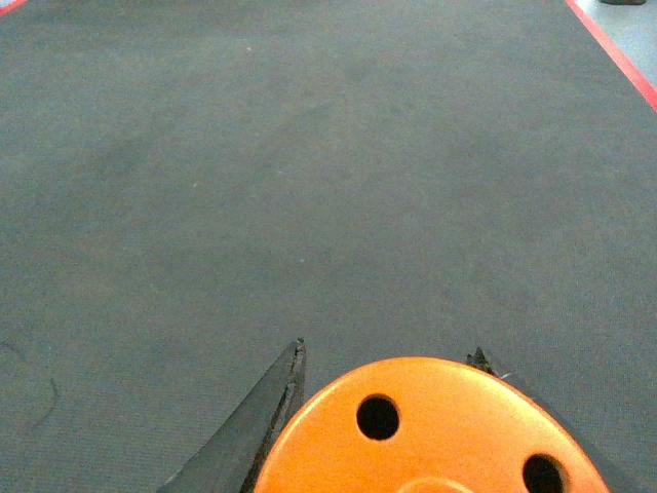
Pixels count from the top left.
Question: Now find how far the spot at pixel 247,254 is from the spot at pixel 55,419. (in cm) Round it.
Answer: 20 cm

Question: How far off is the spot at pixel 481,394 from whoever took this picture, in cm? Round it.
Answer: 7 cm

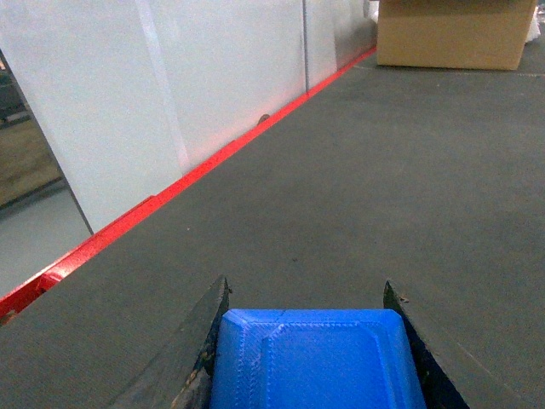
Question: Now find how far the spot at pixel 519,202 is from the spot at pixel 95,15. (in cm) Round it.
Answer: 77 cm

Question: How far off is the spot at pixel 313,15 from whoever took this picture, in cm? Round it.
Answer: 106 cm

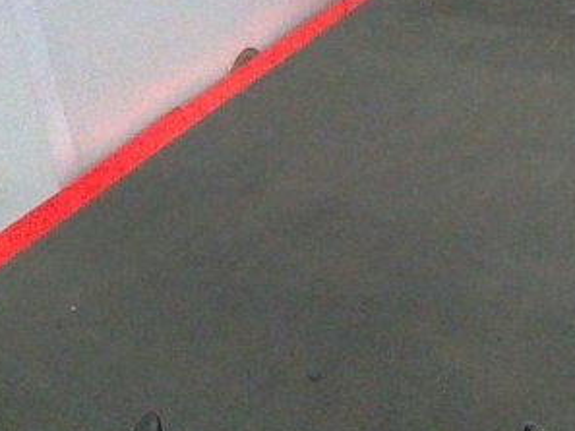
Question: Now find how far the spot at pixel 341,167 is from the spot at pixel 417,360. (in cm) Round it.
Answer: 26 cm

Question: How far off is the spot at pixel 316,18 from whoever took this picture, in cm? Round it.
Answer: 104 cm

